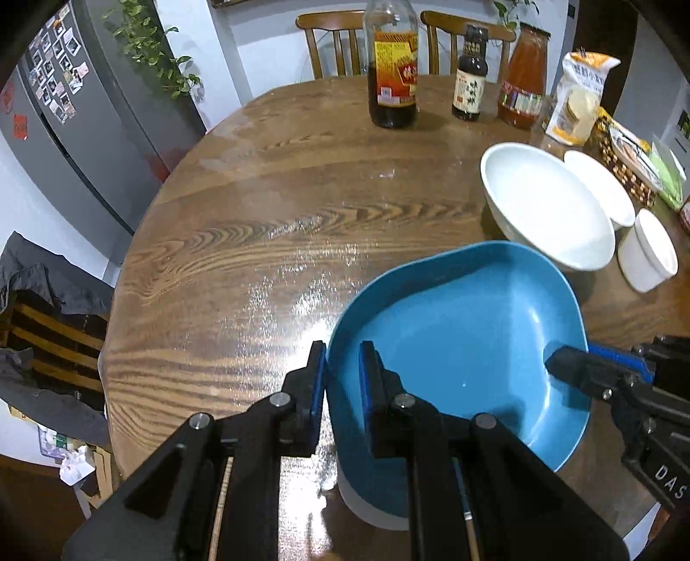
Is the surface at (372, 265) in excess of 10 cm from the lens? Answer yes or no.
Yes
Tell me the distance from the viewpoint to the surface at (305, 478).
14.1 cm
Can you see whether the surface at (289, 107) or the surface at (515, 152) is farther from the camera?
The surface at (289, 107)
